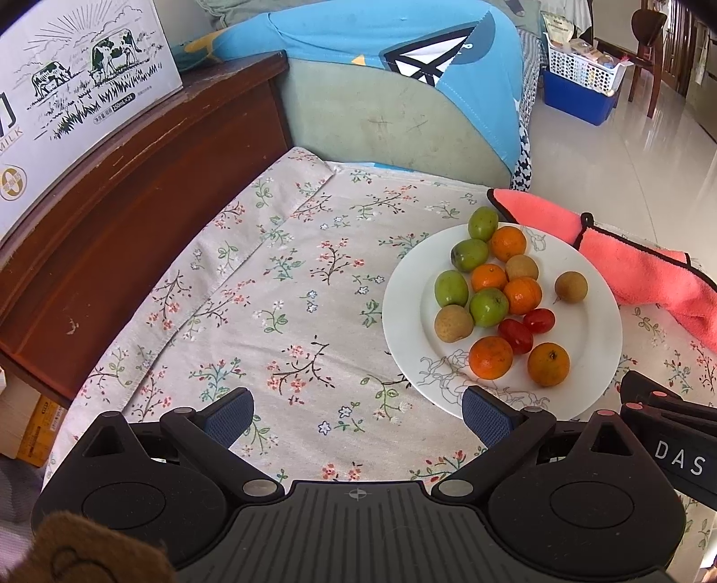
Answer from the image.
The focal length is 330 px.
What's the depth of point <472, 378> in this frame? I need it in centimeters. 22.7 cm or so.
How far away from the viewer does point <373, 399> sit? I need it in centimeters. 23.6 cm.
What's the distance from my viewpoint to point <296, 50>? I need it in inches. It's roughly 13.0 in from the lens.
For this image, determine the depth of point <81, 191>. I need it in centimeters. The depth is 18.8 cm.
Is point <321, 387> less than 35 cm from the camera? Yep
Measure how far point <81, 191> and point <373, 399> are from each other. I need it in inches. Estimated: 11.3 in.
